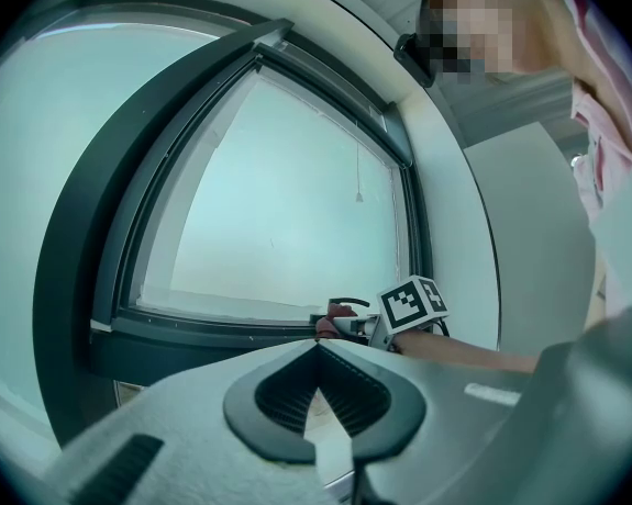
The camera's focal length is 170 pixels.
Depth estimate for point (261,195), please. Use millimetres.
353

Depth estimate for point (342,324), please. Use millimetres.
287

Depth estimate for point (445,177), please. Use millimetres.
645

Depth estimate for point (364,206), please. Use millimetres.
577

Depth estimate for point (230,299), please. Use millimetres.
278

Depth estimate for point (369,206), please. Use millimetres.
600

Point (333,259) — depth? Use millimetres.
444

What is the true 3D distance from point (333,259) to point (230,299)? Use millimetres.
272

